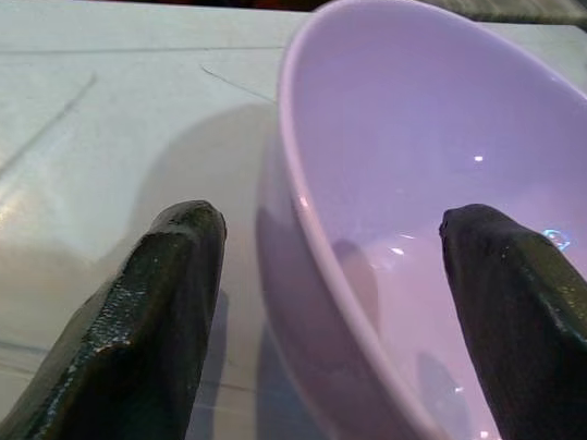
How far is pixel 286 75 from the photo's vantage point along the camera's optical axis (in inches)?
4.01

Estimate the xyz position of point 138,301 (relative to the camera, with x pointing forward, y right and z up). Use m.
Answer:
(0.064, -0.022, -0.012)

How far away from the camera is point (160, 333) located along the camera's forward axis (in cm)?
6.4

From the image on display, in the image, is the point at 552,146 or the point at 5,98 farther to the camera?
the point at 552,146

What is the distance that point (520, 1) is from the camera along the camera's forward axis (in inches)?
15.55

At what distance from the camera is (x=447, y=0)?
0.326 metres

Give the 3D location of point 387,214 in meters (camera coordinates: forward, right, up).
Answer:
(0.155, 0.033, 0.002)

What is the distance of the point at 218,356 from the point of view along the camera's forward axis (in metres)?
0.109

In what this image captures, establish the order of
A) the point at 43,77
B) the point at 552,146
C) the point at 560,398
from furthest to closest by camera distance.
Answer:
1. the point at 552,146
2. the point at 43,77
3. the point at 560,398

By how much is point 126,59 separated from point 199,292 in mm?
112

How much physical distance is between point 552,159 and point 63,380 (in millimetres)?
175

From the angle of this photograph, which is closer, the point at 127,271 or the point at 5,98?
the point at 127,271

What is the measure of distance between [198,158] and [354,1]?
67mm

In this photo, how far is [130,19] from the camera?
170 mm

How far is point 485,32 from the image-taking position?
0.526 feet

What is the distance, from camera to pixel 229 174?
14.4 centimetres

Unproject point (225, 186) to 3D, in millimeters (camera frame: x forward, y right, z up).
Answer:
(140, -21, 10)

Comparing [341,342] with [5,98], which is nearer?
[341,342]

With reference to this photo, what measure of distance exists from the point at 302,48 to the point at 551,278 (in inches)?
2.93

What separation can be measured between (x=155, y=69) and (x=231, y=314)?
0.314 feet

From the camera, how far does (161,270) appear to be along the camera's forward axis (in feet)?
0.226

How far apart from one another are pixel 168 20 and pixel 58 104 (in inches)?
2.63

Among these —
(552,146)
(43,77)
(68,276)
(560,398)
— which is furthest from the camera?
(552,146)
